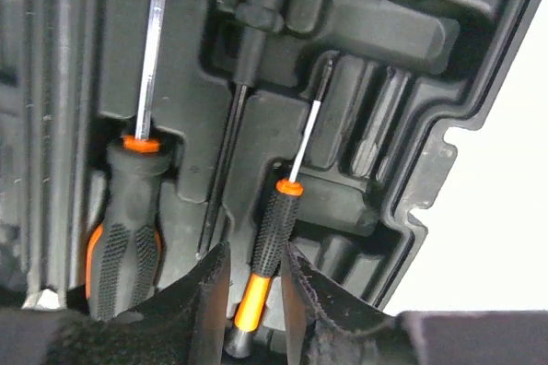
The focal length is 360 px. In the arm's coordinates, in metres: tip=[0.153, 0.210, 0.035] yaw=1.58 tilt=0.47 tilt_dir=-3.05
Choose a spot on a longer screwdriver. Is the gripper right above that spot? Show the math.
Longer screwdriver: pixel (125, 243)
Spot straight below the gripper: (256, 238)
Gap right in the image ~ -0.055 m
Gap up in the image ~ 0.002 m
Image right, in the arm's axes = (cos(yaw), sin(yaw)) = (cos(1.58), sin(1.58)) = (-0.009, 1.000)
Image up, in the arm's axes = (-sin(yaw), cos(yaw)) = (-1.000, -0.009)
Move = gap right * image right + gap up * image up = -0.055 * (-0.009, 1.000) + 0.002 * (-1.000, -0.009) = (-0.002, -0.055) m
Goal = tip + move = (0.153, 0.210) + (-0.002, -0.055) = (0.151, 0.155) m
Length of the move = sqrt((-0.002)**2 + (-0.055)**2) = 0.055 m
Lined up (within 0.02 m)? 0.055 >= 0.02, so no
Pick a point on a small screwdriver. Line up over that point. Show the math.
Small screwdriver: pixel (278, 220)
Spot straight below the gripper: (256, 238)
Gap right in the image ~ 0.010 m
Gap up in the image ~ 0.010 m
Image right, in the arm's axes = (cos(yaw), sin(yaw)) = (cos(1.58), sin(1.58)) = (-0.009, 1.000)
Image up, in the arm's axes = (-sin(yaw), cos(yaw)) = (-1.000, -0.009)
Move = gap right * image right + gap up * image up = 0.010 * (-0.009, 1.000) + 0.010 * (-1.000, -0.009) = (-0.010, 0.010) m
Goal = tip + move = (0.153, 0.210) + (-0.010, 0.010) = (0.143, 0.220) m
Length of the move = sqrt((-0.010)**2 + 0.010**2) = 0.014 m
Lined up before moving (within 0.02 m)? 0.014 < 0.02, so yes
